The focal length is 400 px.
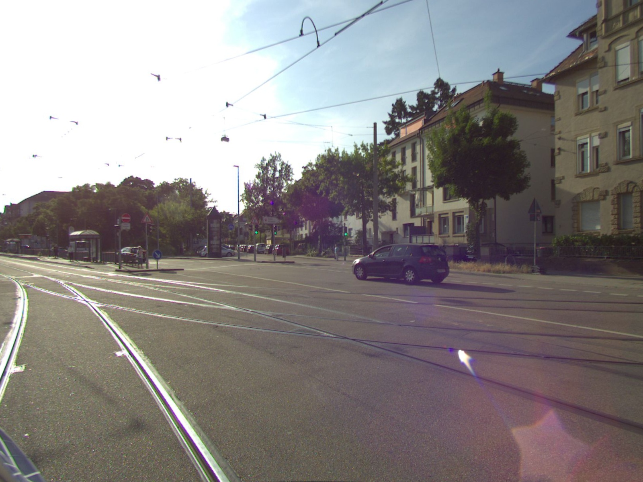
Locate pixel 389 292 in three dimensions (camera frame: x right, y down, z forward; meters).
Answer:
(1.98, 1.47, 11.74)

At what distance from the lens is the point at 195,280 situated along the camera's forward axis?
54.4 ft

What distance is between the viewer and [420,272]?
13981mm

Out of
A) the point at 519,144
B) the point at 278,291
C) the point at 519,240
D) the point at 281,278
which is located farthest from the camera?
the point at 519,240

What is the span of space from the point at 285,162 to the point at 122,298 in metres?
60.2

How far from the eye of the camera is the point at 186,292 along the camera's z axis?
12198 mm

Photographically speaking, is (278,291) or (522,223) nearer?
(278,291)

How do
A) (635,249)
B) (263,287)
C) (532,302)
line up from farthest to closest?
1. (635,249)
2. (263,287)
3. (532,302)

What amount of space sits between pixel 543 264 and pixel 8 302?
20034mm

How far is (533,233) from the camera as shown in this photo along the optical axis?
3455cm

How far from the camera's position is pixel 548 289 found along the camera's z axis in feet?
39.1

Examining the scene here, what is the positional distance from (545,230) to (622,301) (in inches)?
1133

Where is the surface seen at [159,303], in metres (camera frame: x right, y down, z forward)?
(-4.01, 1.51, 9.91)

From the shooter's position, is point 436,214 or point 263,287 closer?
point 263,287

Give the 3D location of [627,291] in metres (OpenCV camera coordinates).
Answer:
(8.69, 1.38, 11.47)

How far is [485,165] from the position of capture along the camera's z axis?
20165 millimetres

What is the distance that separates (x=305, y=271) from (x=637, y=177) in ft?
57.7

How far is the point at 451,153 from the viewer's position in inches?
787

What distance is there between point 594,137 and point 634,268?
447 inches

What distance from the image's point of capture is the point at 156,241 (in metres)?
57.2

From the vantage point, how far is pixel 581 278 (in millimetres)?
15101

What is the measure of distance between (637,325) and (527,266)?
13106 millimetres

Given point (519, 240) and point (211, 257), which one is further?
point (211, 257)
